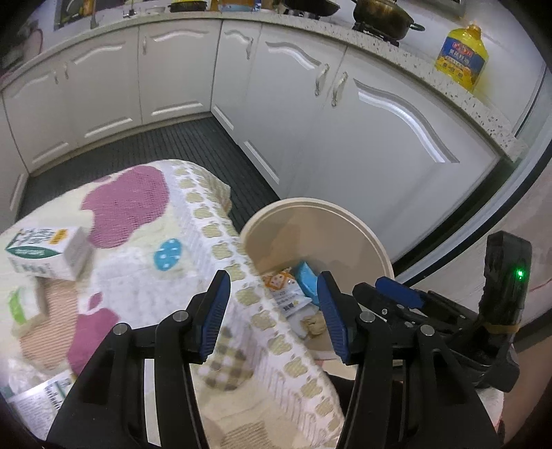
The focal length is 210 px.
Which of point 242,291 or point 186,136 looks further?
point 186,136

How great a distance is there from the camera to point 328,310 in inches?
3.71

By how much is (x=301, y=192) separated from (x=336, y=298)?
70.5 centimetres

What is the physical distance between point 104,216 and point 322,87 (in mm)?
604

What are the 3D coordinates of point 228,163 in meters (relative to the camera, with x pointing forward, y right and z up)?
(1.034, -0.231, 0.319)

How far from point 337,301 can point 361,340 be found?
24 millimetres

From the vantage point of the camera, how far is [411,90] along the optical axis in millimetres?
312

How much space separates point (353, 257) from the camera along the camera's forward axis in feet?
1.334

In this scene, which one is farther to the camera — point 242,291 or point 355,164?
point 355,164

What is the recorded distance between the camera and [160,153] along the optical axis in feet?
3.283

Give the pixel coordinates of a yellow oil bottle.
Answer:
[463, 59]

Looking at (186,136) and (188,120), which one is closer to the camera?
(186,136)

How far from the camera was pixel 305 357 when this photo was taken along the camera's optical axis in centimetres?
16.6

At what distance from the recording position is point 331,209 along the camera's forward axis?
0.383 meters

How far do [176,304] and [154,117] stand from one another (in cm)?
133.5

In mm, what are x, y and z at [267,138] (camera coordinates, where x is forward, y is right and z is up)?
(834, -27, 363)

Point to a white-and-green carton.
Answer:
[45, 252]

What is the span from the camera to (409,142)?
0.373m

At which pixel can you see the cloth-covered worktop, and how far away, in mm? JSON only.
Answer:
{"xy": [145, 263], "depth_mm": 180}

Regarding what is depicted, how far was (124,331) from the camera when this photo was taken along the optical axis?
62 millimetres
